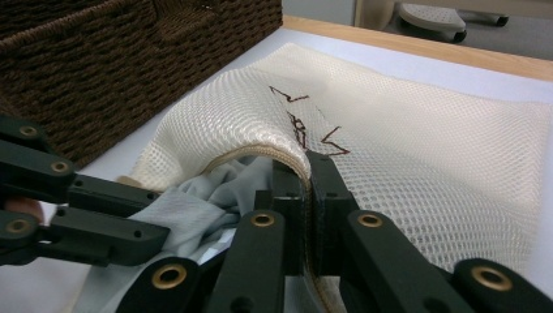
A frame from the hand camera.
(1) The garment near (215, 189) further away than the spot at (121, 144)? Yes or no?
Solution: No
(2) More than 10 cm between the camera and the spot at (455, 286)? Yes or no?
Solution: No
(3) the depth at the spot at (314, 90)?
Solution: Roughly 12.0 in from the viewpoint.
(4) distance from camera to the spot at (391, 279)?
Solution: Around 2.0 in.
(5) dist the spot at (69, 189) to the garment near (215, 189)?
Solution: Just about 2.2 in.
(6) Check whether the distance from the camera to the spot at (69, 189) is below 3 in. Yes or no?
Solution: No
